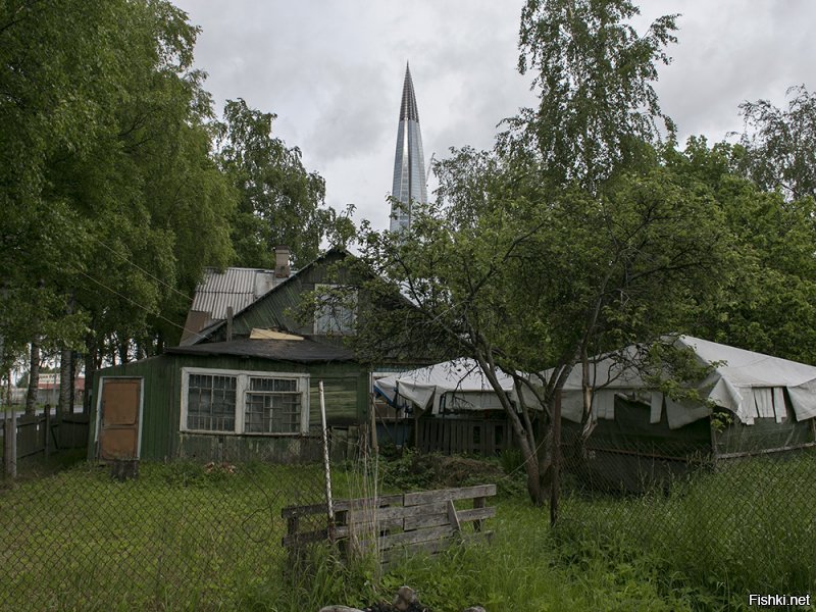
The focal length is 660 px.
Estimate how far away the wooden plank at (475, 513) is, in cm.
584.8
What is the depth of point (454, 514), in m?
5.566
